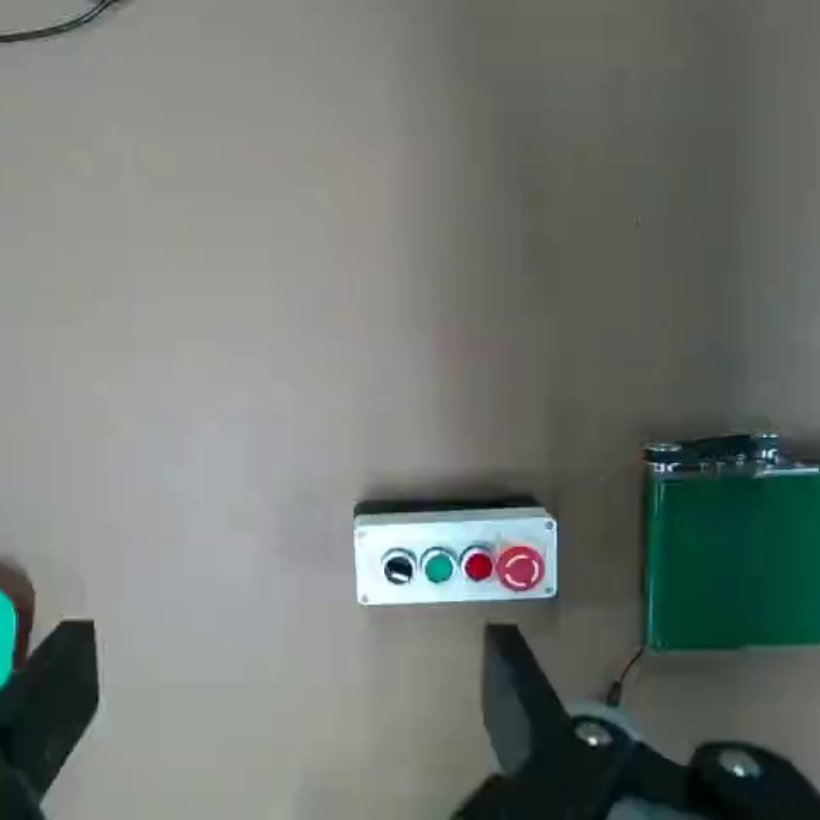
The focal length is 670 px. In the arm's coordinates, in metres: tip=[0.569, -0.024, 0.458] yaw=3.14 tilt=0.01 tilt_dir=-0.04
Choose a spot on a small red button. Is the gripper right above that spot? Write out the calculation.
Small red button: at (521, 568)
Where the gripper would land: (335, 411)
Gap right in the picture ≈ 0.154 m
Gap up in the picture ≈ -0.122 m
Picture right, in the arm's axes = (cos(yaw), sin(yaw)) = (cos(3.14), sin(3.14)) = (-1.000, 0.002)
Picture up, in the arm's axes = (-sin(yaw), cos(yaw)) = (-0.002, -1.000)
Move = gap right × picture right + gap up × picture up = 0.154 × (-1.000, 0.002) + (-0.122) × (-0.002, -1.000) = (-0.154, 0.122) m
Goal = tip + move = (0.569, -0.024) + (-0.154, 0.122) = (0.415, 0.098) m
Length of the move = √((-0.154)² + 0.122²) = 0.196 m
Lined up (within 0.02 m)? 0.196 ≥ 0.02, so no
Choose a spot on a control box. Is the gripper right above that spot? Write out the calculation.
Control box: at (419, 554)
Where the gripper would land: (335, 411)
Gap right in the picture ≈ 0.071 m
Gap up in the picture ≈ -0.114 m
Picture right, in the arm's axes = (cos(yaw), sin(yaw)) = (cos(3.14), sin(3.14)) = (-1.000, 0.002)
Picture up, in the arm's axes = (-sin(yaw), cos(yaw)) = (-0.002, -1.000)
Move = gap right × picture right + gap up × picture up = 0.071 × (-1.000, 0.002) + (-0.114) × (-0.002, -1.000) = (-0.071, 0.114) m
Goal = tip + move = (0.569, -0.024) + (-0.071, 0.114) = (0.498, 0.090) m
Length of the move = √((-0.071)² + 0.114²) = 0.134 m
Lined up (within 0.02 m)? 0.134 ≥ 0.02, so no
